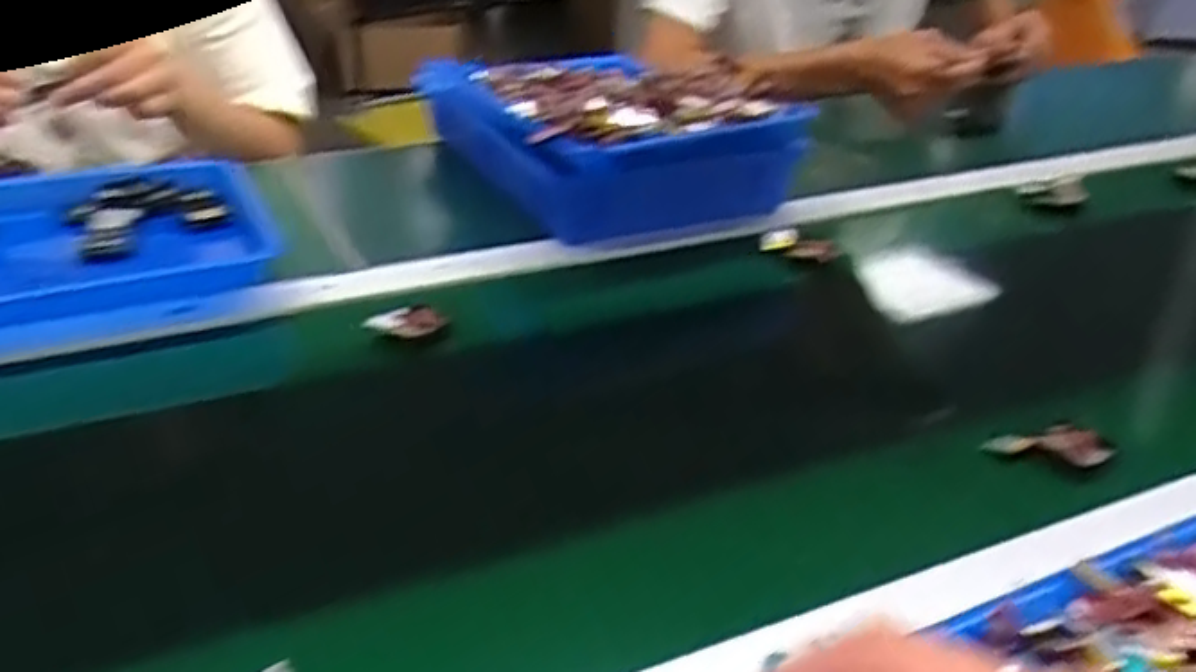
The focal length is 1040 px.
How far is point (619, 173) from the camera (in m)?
0.879
